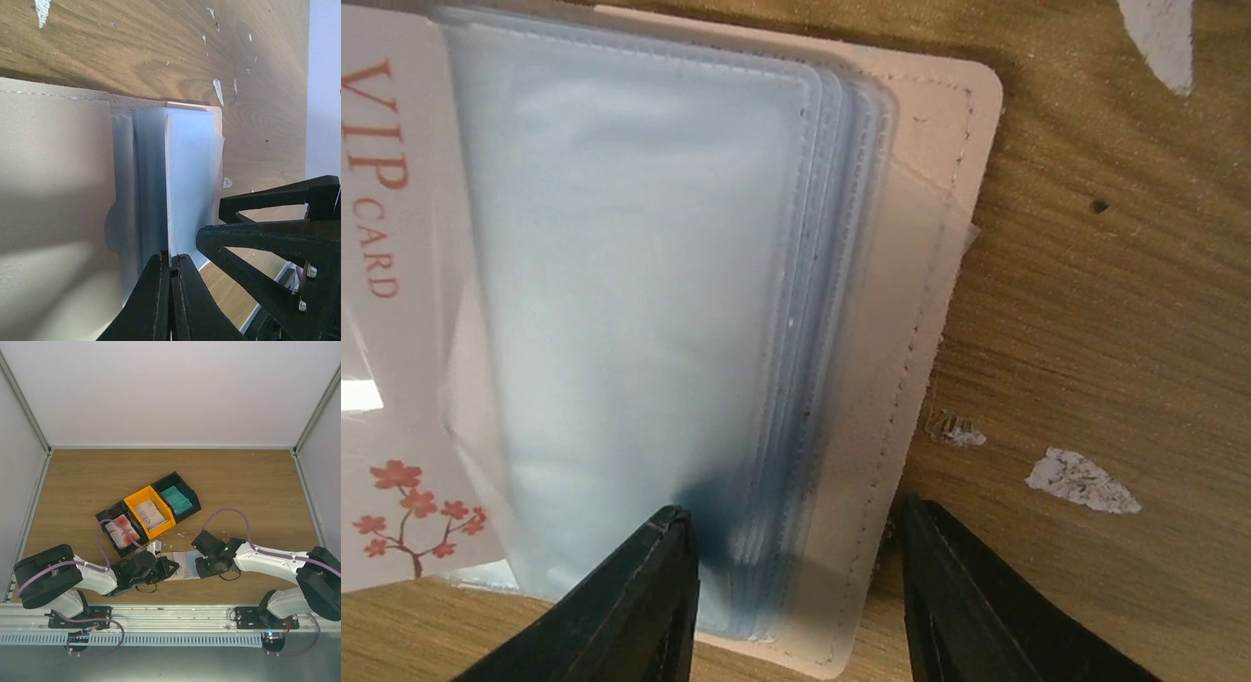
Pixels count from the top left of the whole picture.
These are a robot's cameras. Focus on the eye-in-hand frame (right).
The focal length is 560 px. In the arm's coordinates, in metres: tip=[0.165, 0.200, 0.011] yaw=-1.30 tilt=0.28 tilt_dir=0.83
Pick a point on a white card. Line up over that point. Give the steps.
White card: at (391, 355)
Spot straight below the gripper: (800, 534)
Error right in the image ≈ -0.059 m
Error up in the image ≈ 0.035 m
Image right, in the arm's axes = (cos(yaw), sin(yaw)) = (cos(-1.30), sin(-1.30)) = (0.267, -0.964)
Image up, in the arm's axes = (-sin(yaw), cos(yaw)) = (0.964, 0.267)
Move = error right × image right + error up × image up = -0.059 × (0.267, -0.964) + 0.035 × (0.964, 0.267) = (0.018, 0.066) m
New position = tip + move = (0.165, 0.200) + (0.018, 0.066) = (0.183, 0.266) m
Length of the move = √(0.018² + 0.066²) = 0.068 m
Lined up already (within 0.02 m)? 0.068 ≥ 0.02, so no
